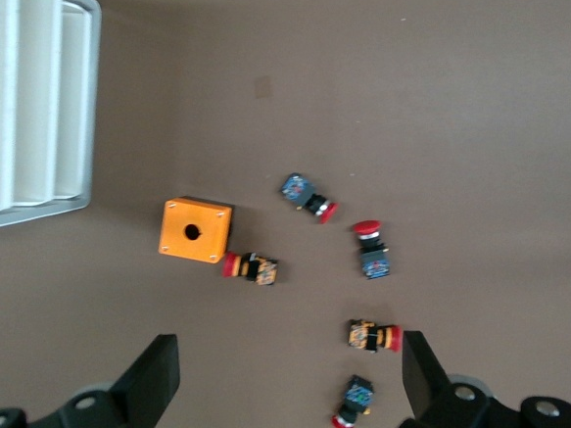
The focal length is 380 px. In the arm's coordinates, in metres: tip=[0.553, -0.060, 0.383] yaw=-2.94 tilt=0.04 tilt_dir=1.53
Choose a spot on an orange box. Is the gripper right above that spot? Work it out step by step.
Orange box: pixel (197, 224)
Going straight down, the gripper lands at: (311, 209)
Gap right in the image ≈ -0.148 m
Gap up in the image ≈ -0.012 m
Image right, in the arm's axes = (cos(yaw), sin(yaw)) = (cos(-2.94), sin(-2.94)) = (-0.980, -0.200)
Image up, in the arm's axes = (-sin(yaw), cos(yaw)) = (0.200, -0.980)
Move = gap right · image right + gap up · image up = -0.148 · (-0.980, -0.200) + (-0.012) · (0.200, -0.980) = (0.143, 0.041) m
New position = tip + move = (0.553, -0.060) + (0.143, 0.041) = (0.696, -0.019) m
Length of the move = √(0.143² + 0.041²) = 0.149 m
Lined up (within 0.02 m)? 0.149 ≥ 0.02, so no
